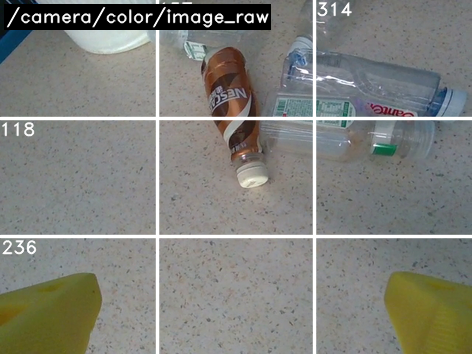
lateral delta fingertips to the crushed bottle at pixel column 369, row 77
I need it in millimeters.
134 millimeters right
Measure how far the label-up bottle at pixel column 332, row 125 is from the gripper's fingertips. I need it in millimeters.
about 216 millimeters
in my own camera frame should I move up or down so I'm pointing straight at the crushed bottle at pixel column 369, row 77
up
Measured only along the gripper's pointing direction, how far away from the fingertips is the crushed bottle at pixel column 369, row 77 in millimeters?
about 244 millimeters
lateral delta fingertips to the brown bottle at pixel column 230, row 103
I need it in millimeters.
10 millimeters left
